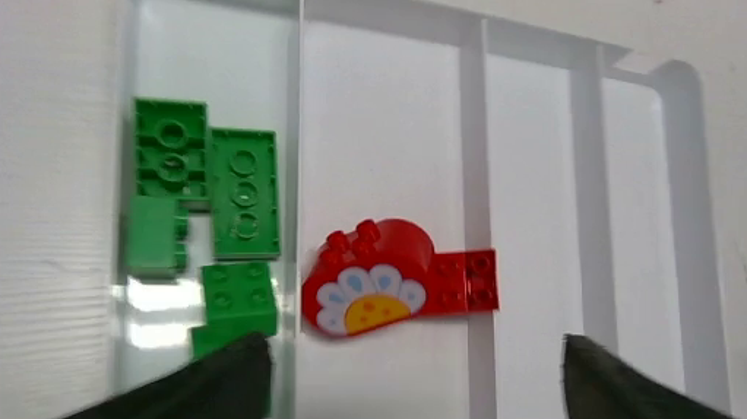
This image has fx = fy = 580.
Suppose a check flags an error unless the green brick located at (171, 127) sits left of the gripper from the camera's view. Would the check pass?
yes
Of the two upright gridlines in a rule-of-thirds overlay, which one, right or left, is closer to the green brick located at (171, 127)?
left
